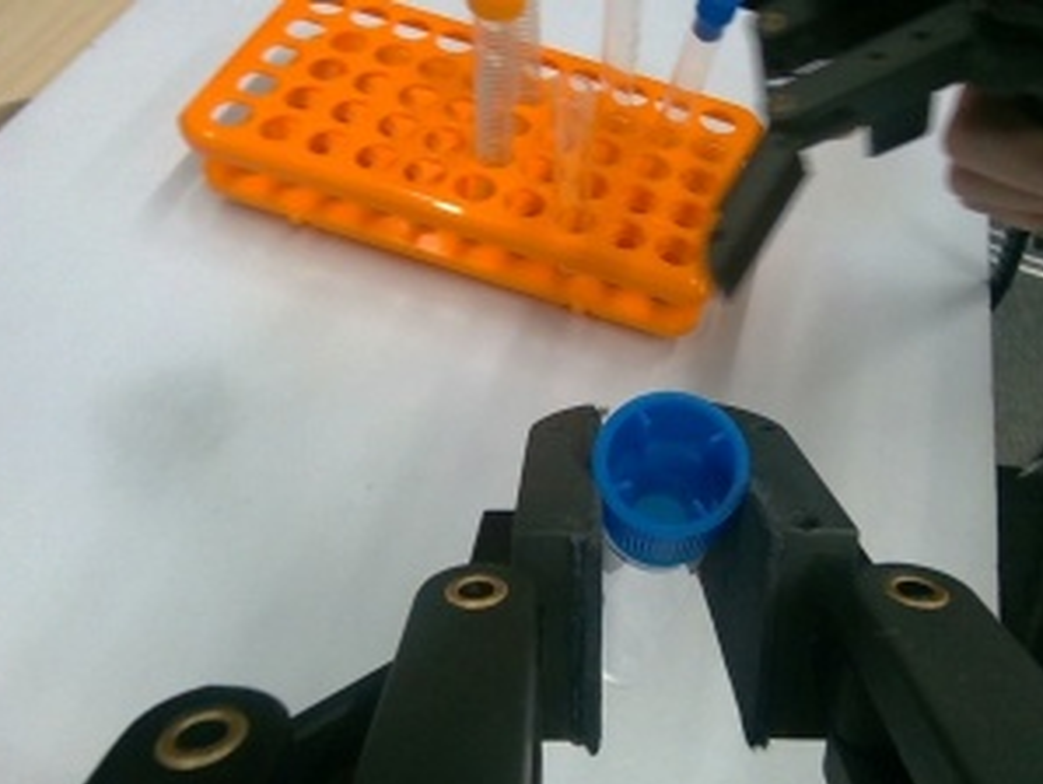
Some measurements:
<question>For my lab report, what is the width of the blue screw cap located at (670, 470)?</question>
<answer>0.018 m, roughly.</answer>
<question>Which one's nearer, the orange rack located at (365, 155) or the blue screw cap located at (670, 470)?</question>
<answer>The blue screw cap, it seems.</answer>
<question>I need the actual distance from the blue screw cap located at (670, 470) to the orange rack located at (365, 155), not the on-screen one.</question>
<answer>Approximately 0.281 m.</answer>
